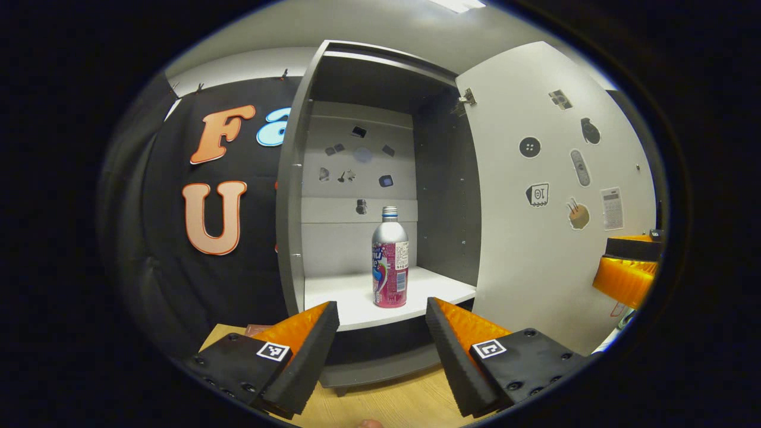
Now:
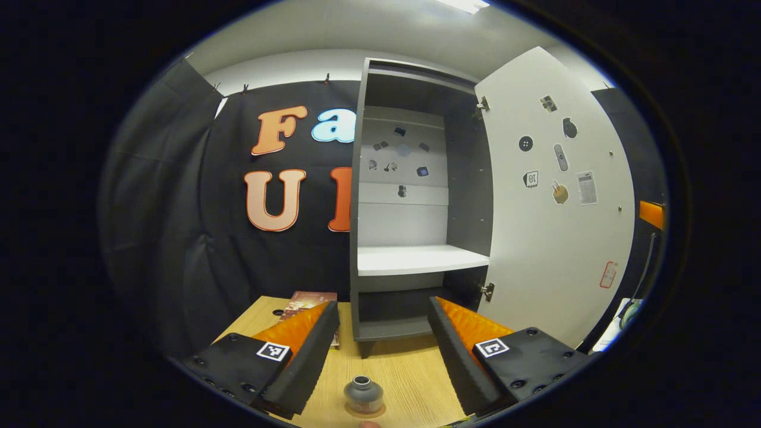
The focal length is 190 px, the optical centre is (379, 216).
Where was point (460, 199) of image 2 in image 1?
[433, 214]
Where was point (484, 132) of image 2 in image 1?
[468, 132]
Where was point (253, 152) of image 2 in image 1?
[192, 160]
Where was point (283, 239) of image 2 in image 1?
[227, 264]
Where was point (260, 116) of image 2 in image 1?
[205, 118]
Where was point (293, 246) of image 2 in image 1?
[240, 271]
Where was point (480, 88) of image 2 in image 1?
[463, 80]
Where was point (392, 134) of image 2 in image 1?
[349, 135]
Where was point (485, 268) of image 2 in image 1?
[470, 302]
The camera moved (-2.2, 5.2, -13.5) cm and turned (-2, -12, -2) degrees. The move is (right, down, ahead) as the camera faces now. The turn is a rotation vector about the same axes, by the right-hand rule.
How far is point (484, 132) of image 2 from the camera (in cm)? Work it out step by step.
In image 1: (468, 132)
Lens distortion: too large to triangulate
Depth by eye ≈ 45.7 cm
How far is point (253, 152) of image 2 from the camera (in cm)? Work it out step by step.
In image 1: (192, 160)
Lens distortion: too large to triangulate
Depth by eye ≈ 73.5 cm
